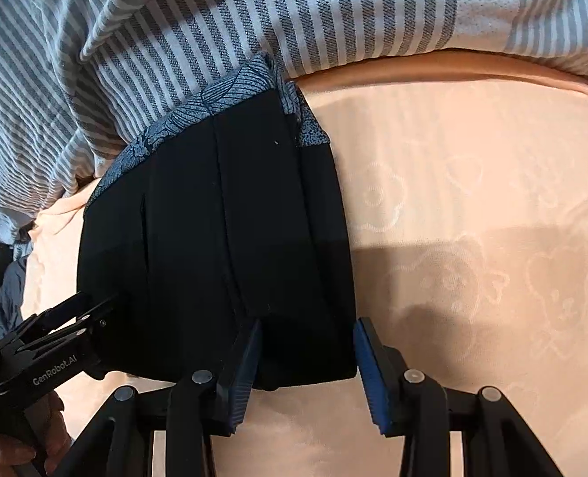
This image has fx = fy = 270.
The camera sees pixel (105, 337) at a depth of 0.148 m.
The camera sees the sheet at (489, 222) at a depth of 0.134 m.
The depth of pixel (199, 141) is 0.158 m.
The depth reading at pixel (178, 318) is 0.148 m.
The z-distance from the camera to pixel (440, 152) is 0.158 m.
